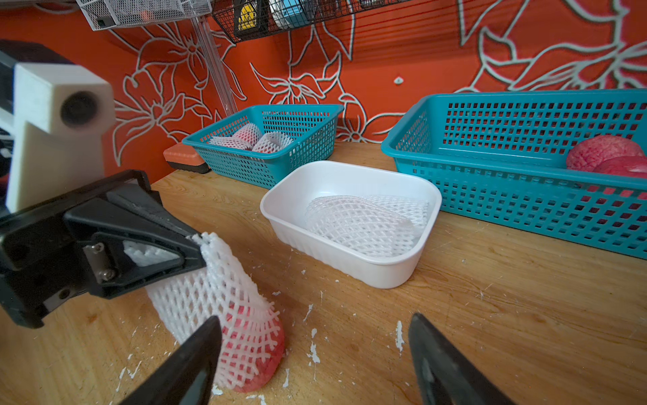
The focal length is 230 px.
Looking at this photo, what's the depth of the surface at (140, 358) (centimeters)? Roughly is fine. Digits only.
Answer:
27
I want the one farther from the camera, the surface at (573, 57) or the surface at (126, 175).
Answer:
surface at (573, 57)
Which of the two, the surface at (112, 146) or the surface at (271, 198), is further from the camera?
Answer:
surface at (112, 146)
Depth estimate for the surface at (278, 234), please. Give it in centimeters. Roughly is fine. Digits only.
Answer:
36
